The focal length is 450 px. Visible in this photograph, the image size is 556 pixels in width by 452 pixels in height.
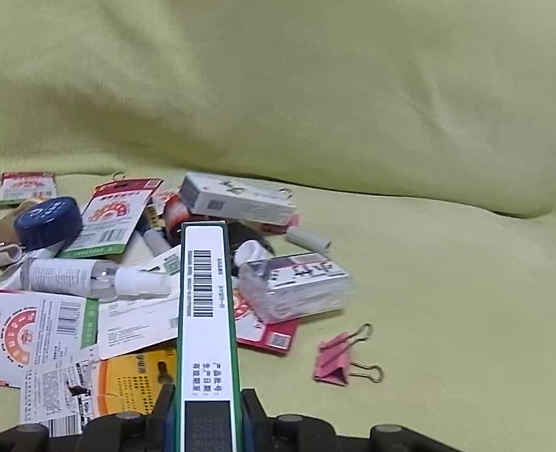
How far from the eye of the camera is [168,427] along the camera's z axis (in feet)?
0.323

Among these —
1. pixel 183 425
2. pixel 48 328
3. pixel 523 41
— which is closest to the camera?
pixel 183 425

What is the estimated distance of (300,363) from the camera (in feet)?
0.995

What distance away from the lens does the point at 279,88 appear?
0.560 meters

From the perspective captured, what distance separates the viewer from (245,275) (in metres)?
0.330

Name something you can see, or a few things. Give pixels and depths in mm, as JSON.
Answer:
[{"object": "pink binder clip", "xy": [339, 363], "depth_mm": 306}, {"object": "spray bottle", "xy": [92, 278], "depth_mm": 300}]

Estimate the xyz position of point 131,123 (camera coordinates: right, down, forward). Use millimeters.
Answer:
(-190, -142, 570)

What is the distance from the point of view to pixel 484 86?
1.818 feet

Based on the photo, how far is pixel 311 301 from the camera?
0.331m

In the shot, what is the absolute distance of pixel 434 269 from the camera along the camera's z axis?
17.63 inches

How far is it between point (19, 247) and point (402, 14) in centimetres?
51.7

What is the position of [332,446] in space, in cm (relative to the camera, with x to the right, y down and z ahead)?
(1.2, 4.3, 8.2)

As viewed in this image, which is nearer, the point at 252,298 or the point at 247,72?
the point at 252,298

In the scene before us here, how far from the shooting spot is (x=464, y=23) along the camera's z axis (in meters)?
0.529

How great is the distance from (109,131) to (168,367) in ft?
1.379

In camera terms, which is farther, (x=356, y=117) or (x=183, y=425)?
(x=356, y=117)

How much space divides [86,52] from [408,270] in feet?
1.586

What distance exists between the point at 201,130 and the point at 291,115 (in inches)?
4.63
